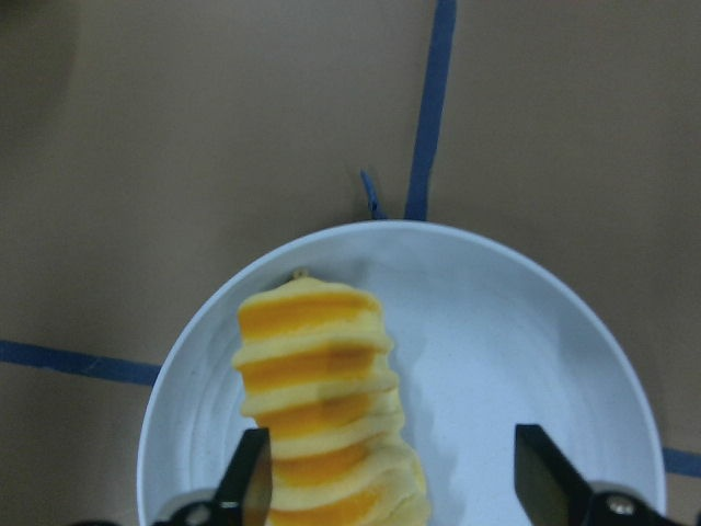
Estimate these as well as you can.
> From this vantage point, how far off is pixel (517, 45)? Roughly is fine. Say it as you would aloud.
two hundred twenty-six millimetres
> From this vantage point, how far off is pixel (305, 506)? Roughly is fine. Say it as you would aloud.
one hundred seventy-three millimetres
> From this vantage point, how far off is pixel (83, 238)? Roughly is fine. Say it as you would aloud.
two hundred forty-two millimetres
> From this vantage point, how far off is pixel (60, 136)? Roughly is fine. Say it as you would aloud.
two hundred forty-seven millimetres
